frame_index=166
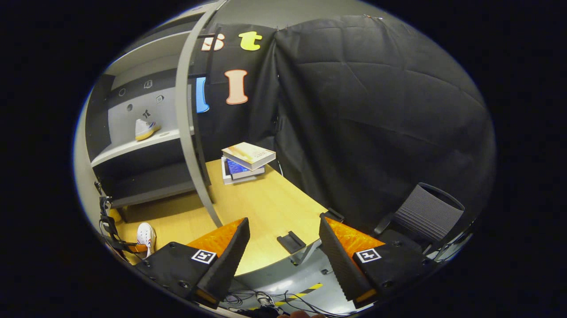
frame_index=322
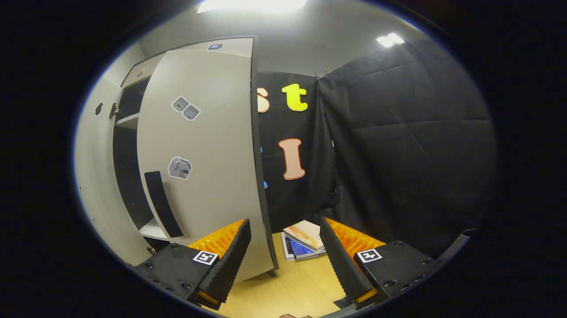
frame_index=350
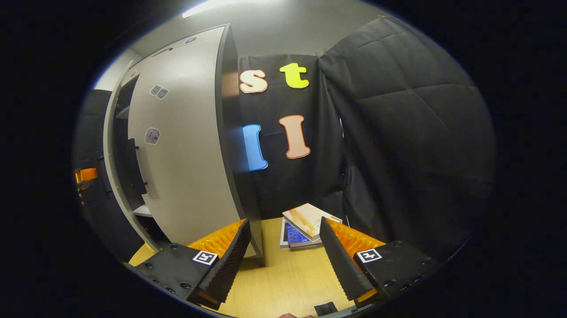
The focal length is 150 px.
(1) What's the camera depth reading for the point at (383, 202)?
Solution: 0.566 metres
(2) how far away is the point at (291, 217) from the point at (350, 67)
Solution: 0.991 metres
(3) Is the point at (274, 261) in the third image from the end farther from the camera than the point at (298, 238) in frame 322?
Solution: Nope
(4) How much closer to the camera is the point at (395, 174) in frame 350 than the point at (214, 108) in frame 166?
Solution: 0.263 metres
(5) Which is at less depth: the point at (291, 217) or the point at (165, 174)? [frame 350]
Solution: The point at (165, 174)
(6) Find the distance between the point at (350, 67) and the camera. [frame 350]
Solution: 0.571 metres
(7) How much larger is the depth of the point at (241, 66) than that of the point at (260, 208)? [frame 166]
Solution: 0.205 metres
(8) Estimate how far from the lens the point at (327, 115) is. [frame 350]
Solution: 0.879 metres
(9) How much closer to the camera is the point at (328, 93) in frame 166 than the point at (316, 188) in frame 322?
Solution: 0.332 metres
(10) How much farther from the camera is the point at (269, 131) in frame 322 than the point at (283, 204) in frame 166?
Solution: 0.307 metres
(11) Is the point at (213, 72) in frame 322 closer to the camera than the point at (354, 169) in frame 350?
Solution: Yep
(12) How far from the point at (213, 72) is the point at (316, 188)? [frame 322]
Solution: 0.964 metres
